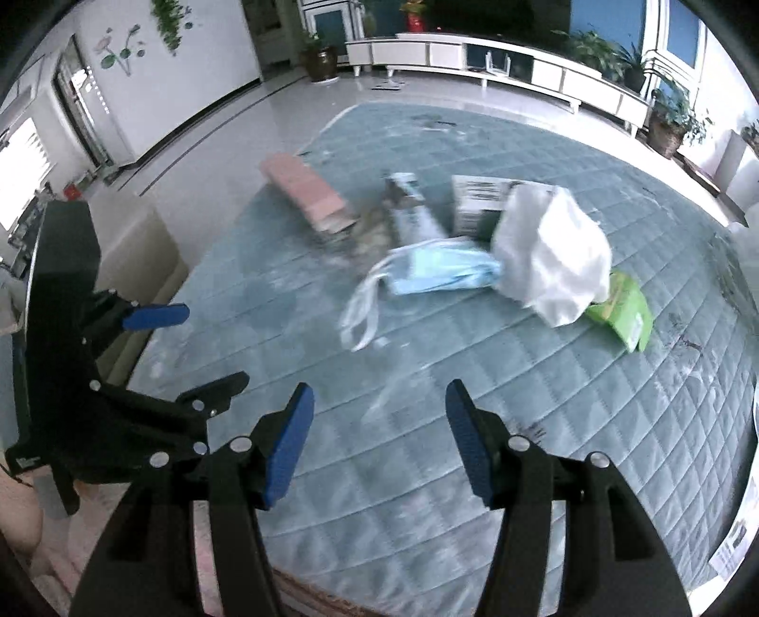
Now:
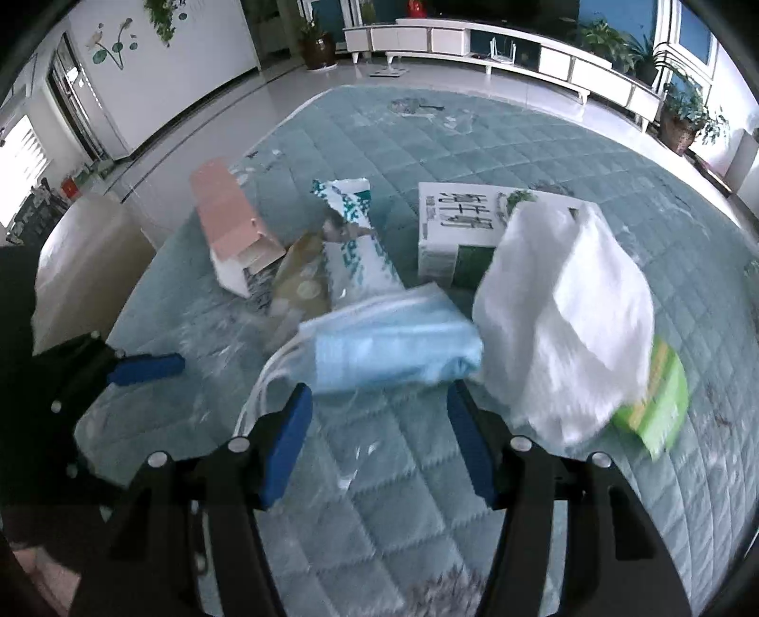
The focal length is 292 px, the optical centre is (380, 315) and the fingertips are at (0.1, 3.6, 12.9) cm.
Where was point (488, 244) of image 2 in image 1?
[499, 209]
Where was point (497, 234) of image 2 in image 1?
[504, 203]
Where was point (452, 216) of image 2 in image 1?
[476, 193]
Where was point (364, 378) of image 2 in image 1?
[433, 281]
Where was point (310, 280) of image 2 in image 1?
[382, 234]
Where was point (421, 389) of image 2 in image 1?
[464, 297]
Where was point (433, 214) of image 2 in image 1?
[464, 193]
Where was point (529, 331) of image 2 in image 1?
[527, 255]
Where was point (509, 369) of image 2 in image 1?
[518, 279]
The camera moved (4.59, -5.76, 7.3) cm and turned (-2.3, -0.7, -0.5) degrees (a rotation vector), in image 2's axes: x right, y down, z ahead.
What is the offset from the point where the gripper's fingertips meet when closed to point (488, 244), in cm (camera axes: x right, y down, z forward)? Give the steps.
Match in image 1: (499, 209)
Lens distortion: too large to triangulate
Depth ≈ 13.1 cm
Right of the camera ≈ 5.2 cm
Down from the camera ≈ -3.4 cm
From the fingertips = (right, down, depth) - fingertips = (5.2, -3.4, 13.1) - (0.1, 3.6, 12.9) = (5.1, -7.0, 0.2) cm
Between the fingers? no
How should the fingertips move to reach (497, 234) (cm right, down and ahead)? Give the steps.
Match in image 1: (504, 203)
Lens distortion: too large to triangulate
Depth ≈ 13.3 cm
Right of the camera ≈ 5.8 cm
Down from the camera ≈ -4.1 cm
From the fingertips = (right, down, depth) - fingertips = (5.8, -4.1, 13.3) - (0.1, 3.6, 12.9) = (5.7, -7.7, 0.4) cm
Between the fingers? no
